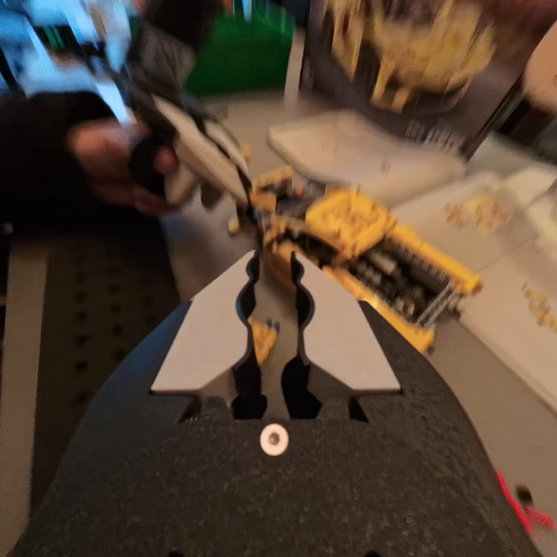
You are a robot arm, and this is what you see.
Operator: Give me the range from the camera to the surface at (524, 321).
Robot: 230 millimeters.
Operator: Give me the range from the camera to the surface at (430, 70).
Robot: 347 millimeters.
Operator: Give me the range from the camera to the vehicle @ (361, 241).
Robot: 191 millimeters.
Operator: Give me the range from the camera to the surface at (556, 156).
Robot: 1736 millimeters.
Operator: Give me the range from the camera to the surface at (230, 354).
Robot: 73 millimeters.
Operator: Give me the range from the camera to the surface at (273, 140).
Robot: 394 millimeters.
